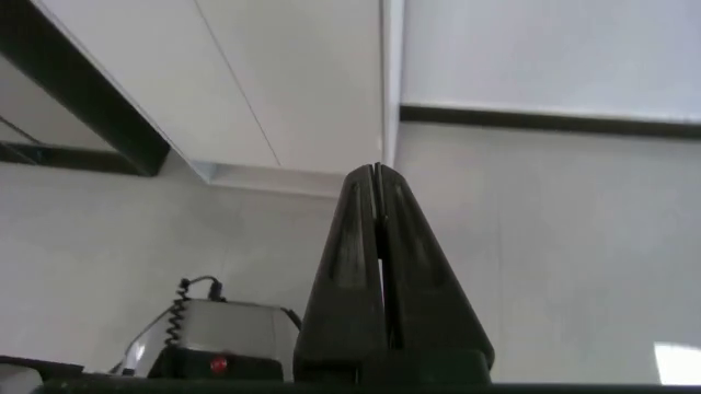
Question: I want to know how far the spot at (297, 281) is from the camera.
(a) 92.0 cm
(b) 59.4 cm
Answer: a

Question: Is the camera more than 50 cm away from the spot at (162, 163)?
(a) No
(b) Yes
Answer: b

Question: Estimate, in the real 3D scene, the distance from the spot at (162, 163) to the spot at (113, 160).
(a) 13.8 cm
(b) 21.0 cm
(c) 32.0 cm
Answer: a

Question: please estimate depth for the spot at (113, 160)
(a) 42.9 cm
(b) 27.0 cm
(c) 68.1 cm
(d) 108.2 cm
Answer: d

